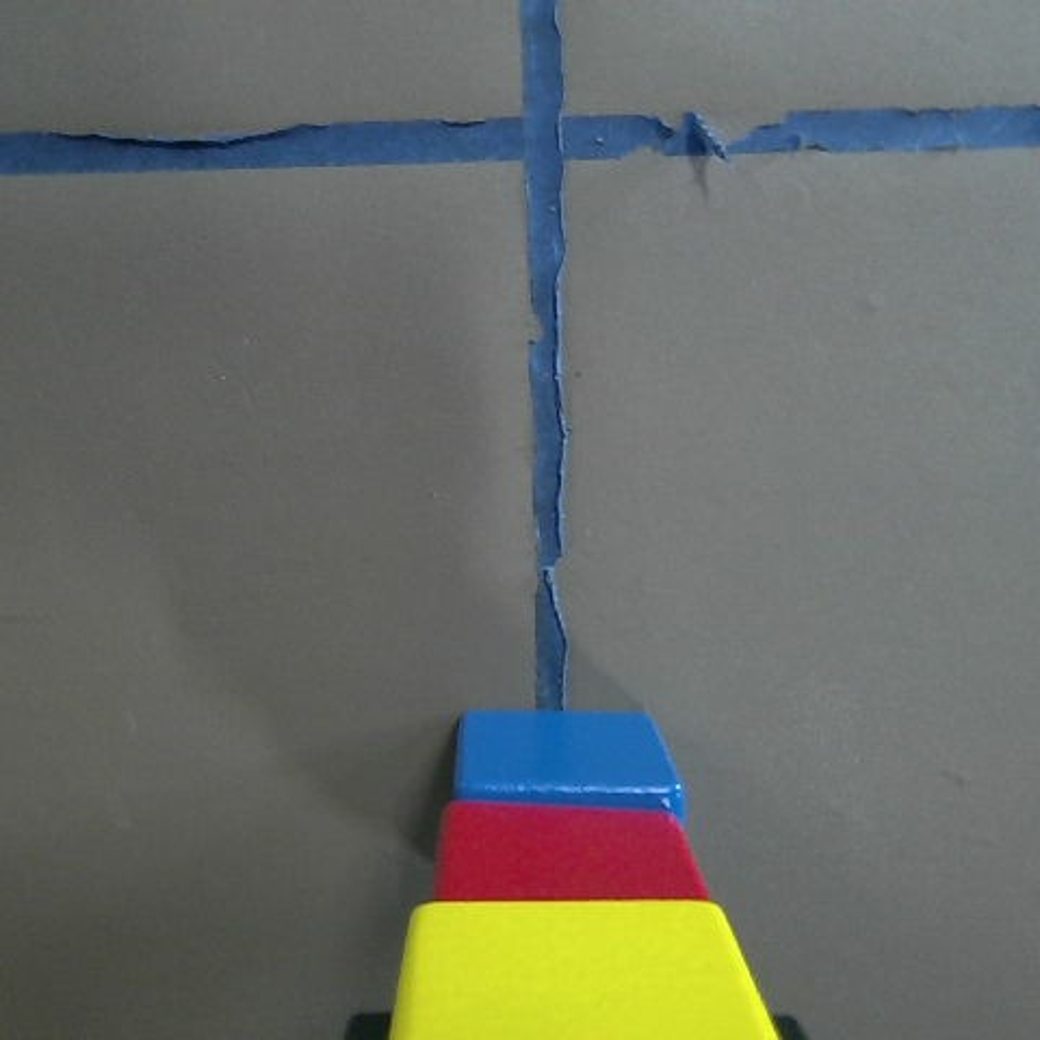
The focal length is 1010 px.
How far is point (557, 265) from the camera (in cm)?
24.6
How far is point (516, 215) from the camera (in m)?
0.245
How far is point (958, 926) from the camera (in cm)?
27.5
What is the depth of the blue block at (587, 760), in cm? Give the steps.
Actual size ≈ 5.0 cm
Edge pixels: (458, 747), (673, 770)
Apparent size = sqrt((673 - 458)^2 + (770 - 747)^2) = 216 px
Distance = focal length * actual size / apparent size = 1010 * 5.0 / 216 = 23.4 cm
